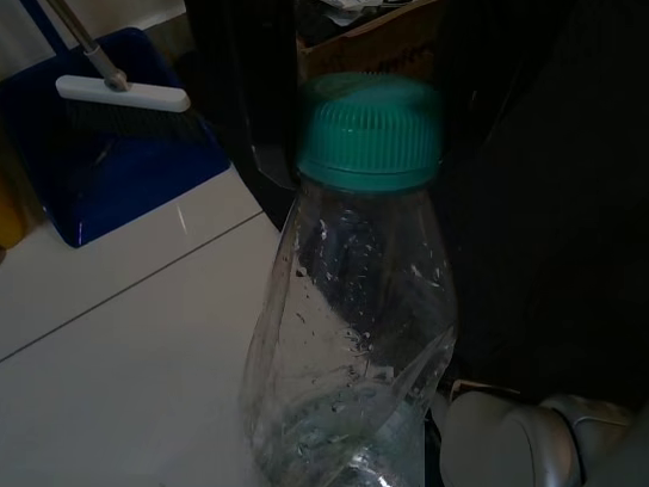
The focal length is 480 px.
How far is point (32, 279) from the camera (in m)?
0.666
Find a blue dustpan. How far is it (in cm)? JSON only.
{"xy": [96, 182], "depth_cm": 74.7}
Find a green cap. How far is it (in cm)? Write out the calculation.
Position in the image: (371, 137)
Edges: (303, 129), (441, 136)
Span in the image = sqrt((441 - 303)**2 + (136 - 129)**2) = 138 px
True span ~ 2.3 cm
Depth = focal length * true span / span in the image = 480 * 2.3 / 138 = 8.0 cm
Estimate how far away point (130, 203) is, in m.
0.728
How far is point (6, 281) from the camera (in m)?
0.664
